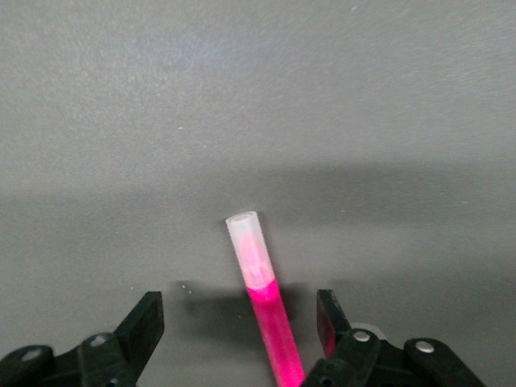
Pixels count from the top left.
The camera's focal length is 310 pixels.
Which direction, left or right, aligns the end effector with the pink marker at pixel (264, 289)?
right
